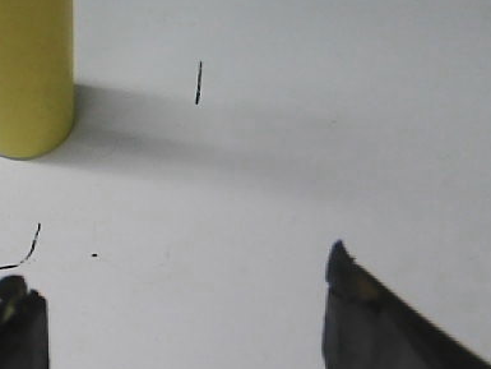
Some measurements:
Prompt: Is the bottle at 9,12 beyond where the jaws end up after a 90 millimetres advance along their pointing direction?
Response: yes

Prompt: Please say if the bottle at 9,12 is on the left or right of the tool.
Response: left

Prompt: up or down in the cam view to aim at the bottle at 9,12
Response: up

